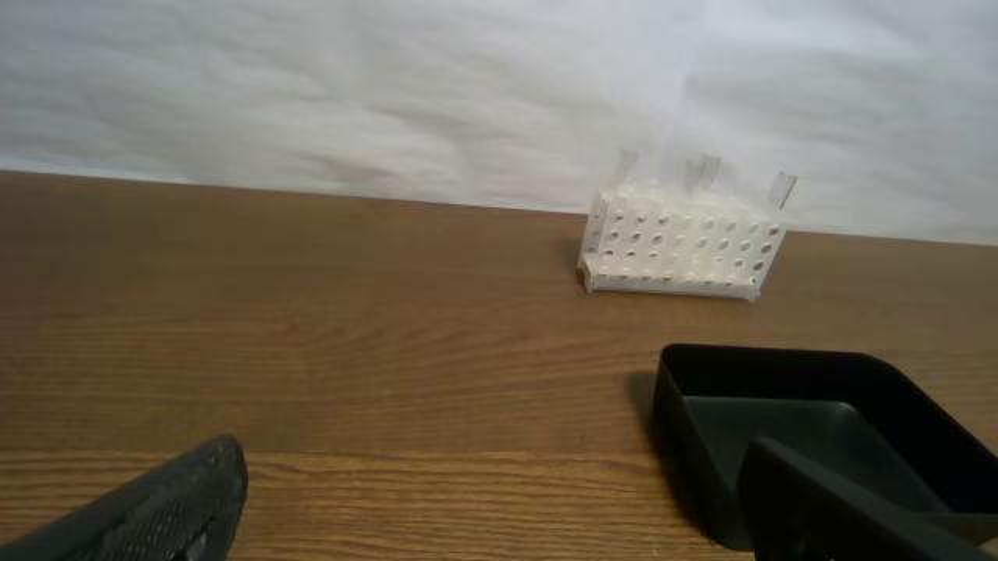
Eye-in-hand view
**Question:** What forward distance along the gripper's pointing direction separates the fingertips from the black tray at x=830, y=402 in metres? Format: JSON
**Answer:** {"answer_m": 0.237}

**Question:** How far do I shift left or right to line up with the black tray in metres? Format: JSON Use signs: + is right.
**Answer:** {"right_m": 0.253}

